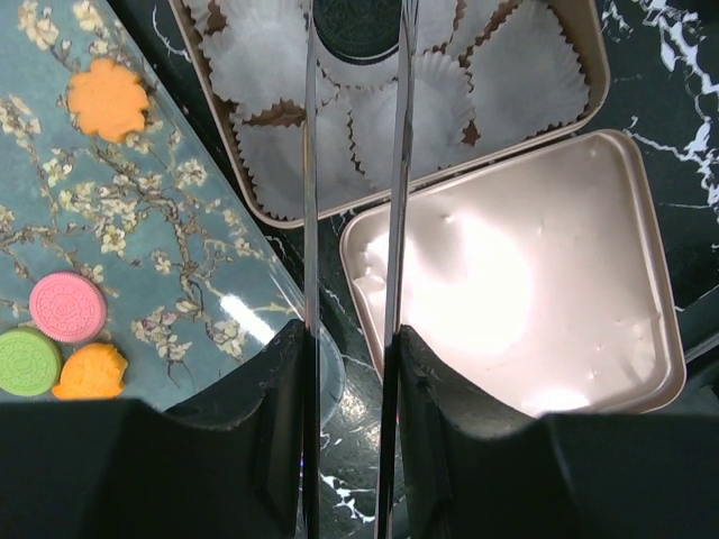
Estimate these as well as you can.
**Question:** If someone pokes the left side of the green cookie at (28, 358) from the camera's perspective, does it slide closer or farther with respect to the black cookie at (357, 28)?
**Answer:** Closer

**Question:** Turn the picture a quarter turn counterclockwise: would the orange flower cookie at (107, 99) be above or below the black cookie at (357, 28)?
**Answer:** Below

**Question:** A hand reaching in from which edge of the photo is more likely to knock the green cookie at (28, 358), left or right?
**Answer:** Left

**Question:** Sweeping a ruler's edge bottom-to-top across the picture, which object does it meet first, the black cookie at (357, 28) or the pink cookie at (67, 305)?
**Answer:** The pink cookie

